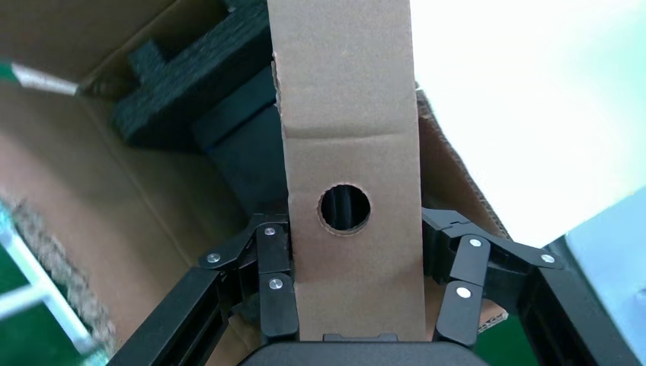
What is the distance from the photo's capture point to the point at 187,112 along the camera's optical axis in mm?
416

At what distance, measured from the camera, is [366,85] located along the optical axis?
0.124 m

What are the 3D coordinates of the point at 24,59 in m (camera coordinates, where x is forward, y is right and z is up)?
(0.324, -0.295, 0.125)

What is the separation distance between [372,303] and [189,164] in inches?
17.98

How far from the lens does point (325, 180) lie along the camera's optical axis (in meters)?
0.129

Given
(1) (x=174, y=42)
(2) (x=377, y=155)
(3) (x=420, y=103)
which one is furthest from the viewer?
(1) (x=174, y=42)

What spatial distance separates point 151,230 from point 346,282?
0.302 m

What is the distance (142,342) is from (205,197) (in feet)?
1.455

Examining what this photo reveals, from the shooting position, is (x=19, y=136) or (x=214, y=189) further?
(x=214, y=189)

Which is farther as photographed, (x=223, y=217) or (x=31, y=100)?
(x=223, y=217)

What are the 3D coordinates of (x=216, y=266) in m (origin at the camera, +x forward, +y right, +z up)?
(0.106, -0.034, -0.026)

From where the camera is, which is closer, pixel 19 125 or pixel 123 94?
pixel 19 125

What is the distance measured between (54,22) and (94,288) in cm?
25.2

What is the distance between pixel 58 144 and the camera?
319 millimetres

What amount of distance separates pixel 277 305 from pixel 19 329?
5.334ft

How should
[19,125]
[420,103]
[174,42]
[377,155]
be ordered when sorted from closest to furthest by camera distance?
[377,155]
[420,103]
[19,125]
[174,42]

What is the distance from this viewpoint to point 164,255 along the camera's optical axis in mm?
357

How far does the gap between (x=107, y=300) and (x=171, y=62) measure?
256mm

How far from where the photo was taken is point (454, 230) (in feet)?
0.421

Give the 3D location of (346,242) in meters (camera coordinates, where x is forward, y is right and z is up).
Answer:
(0.132, 0.009, -0.022)

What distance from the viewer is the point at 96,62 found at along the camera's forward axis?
0.375 metres

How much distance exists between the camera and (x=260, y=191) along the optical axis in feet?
1.552

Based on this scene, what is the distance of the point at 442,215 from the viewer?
5.56 inches
